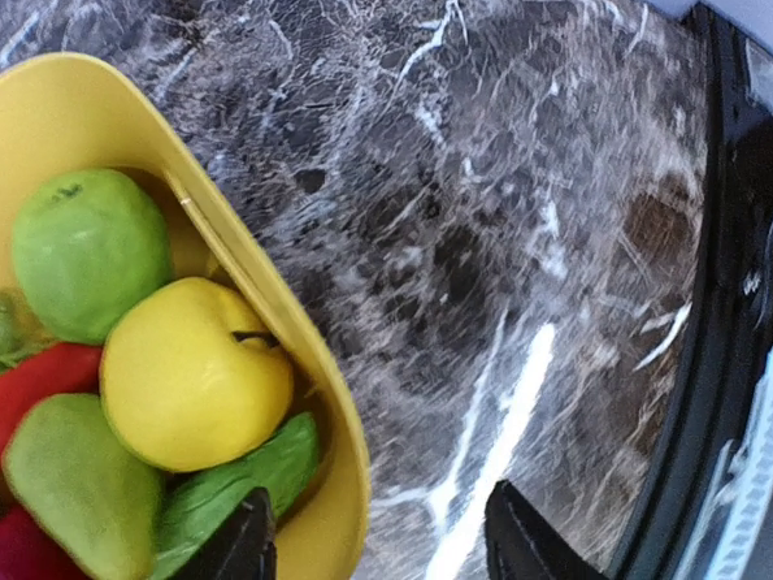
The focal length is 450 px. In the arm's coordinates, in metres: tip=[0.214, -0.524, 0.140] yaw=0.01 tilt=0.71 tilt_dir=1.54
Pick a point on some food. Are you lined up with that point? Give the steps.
Food: at (195, 397)
Where the gripper would land if lowered vertically: (372, 451)
Error right in the image ≈ -0.061 m
Error up in the image ≈ 0.025 m
Image right, in the arm's axes = (cos(yaw), sin(yaw)) = (cos(0.01), sin(0.01)) = (1.000, 0.010)
Image up, in the arm's axes = (-sin(yaw), cos(yaw)) = (-0.010, 1.000)
Move = error right × image right + error up × image up = -0.061 × (1.000, 0.010) + 0.025 × (-0.010, 1.000) = (-0.061, 0.024) m
Target = tip + move = (0.214, -0.524) + (-0.061, 0.024) = (0.153, -0.500) m
Distance to move = √((-0.061)² + 0.024²) = 0.066 m
Lined up (within 0.02 m)? 0.066 ≥ 0.02, so no
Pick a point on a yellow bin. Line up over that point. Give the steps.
Yellow bin: at (63, 112)
Where the gripper would land if lowered vertically: (372, 451)
Error right in the image ≈ -0.125 m
Error up in the image ≈ 0.128 m
Image right, in the arm's axes = (cos(yaw), sin(yaw)) = (cos(0.01), sin(0.01)) = (1.000, 0.010)
Image up, in the arm's axes = (-sin(yaw), cos(yaw)) = (-0.010, 1.000)
Move = error right × image right + error up × image up = -0.125 × (1.000, 0.010) + 0.128 × (-0.010, 1.000) = (-0.126, 0.127) m
Target = tip + move = (0.214, -0.524) + (-0.126, 0.127) = (0.088, -0.397) m
Distance to move = √((-0.126)² + 0.127²) = 0.179 m
Lined up before the move (within 0.02 m)? 0.179 ≥ 0.02, so no
